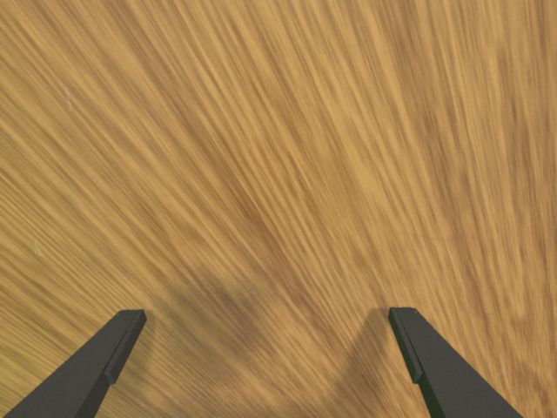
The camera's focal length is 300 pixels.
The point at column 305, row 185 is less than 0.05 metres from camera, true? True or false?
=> False.
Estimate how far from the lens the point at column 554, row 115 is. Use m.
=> 0.078 metres.
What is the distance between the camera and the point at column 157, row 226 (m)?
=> 0.096 metres.
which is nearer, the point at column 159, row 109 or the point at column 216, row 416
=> The point at column 159, row 109.
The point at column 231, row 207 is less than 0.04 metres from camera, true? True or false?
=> False.
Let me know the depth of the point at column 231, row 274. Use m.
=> 0.106 metres.
